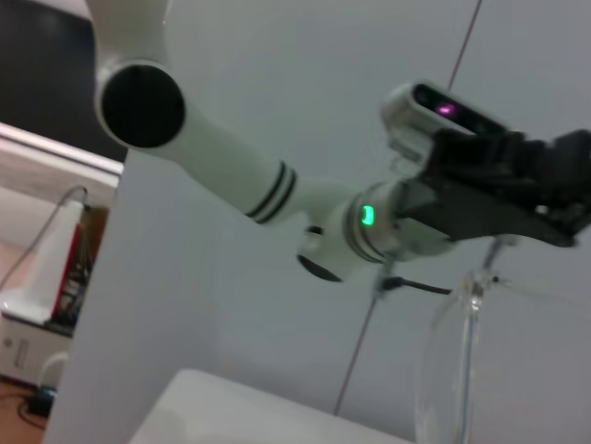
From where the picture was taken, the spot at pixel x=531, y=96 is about 29 in away.
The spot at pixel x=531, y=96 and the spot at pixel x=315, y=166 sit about 11 in from each other.
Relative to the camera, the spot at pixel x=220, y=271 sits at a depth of 31 in.
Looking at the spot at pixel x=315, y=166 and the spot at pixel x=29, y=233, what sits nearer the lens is the spot at pixel x=315, y=166.
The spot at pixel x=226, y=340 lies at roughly 31 in from the camera.
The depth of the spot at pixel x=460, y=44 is 29 in.
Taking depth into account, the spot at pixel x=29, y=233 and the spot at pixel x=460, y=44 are 123 in apart.
